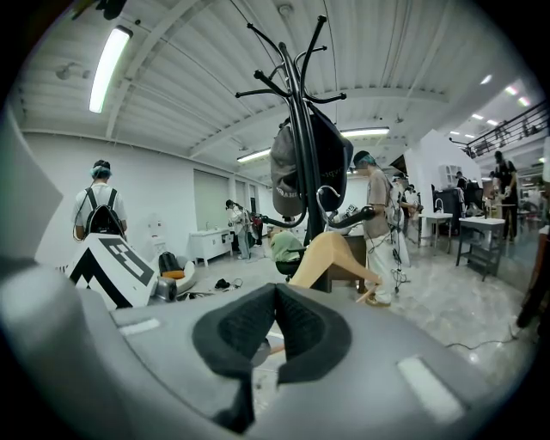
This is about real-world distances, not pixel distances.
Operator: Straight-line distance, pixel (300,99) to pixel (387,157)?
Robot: About 5.5 metres, straight-line.
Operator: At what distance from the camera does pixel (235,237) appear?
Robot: 3.9 metres from the camera.
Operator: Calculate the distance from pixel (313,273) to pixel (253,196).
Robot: That's roughly 5.0 metres.
